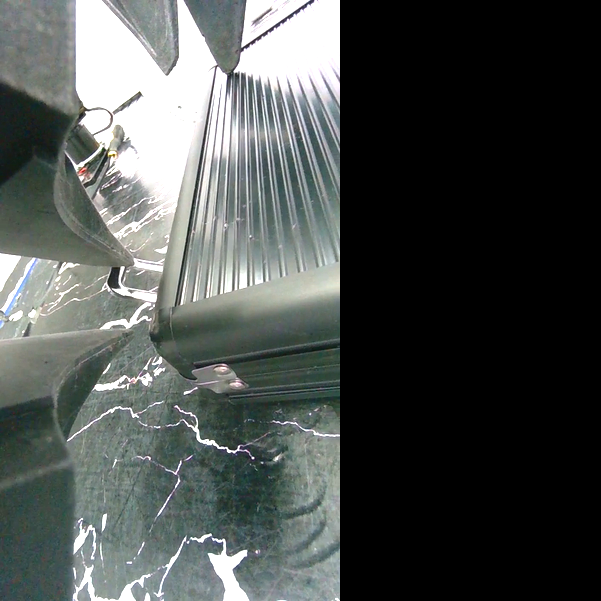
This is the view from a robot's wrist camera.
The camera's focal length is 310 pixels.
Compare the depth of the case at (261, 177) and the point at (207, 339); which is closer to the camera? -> The point at (207, 339).
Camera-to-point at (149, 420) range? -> 16 centimetres.
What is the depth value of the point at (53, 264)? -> 39 centimetres.
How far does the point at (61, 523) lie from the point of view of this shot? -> 3 centimetres.
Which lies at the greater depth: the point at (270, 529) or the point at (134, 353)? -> The point at (134, 353).
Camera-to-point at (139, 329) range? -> 21 centimetres.
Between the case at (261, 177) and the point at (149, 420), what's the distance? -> 13 centimetres.
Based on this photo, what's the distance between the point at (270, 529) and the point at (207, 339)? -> 7 centimetres.
